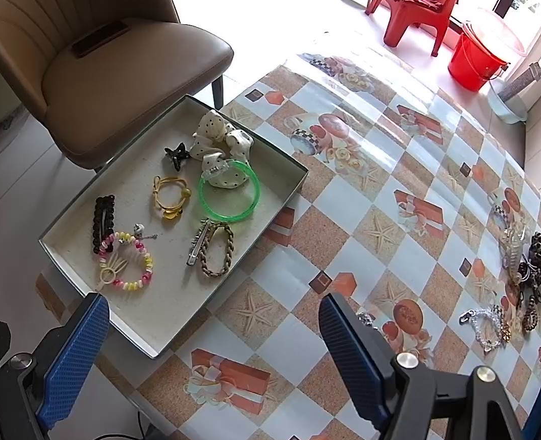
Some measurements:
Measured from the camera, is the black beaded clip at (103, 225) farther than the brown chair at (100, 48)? No.
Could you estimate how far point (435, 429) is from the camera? Approximately 12.7 inches.
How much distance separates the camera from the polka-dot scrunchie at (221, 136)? Approximately 15.7 inches.
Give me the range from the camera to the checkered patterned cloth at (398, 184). Approximately 17.7 inches.
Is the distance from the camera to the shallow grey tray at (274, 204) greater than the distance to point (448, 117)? No.
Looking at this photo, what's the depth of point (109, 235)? Approximately 13.7 inches.
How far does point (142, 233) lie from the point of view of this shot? Approximately 14.3 inches.
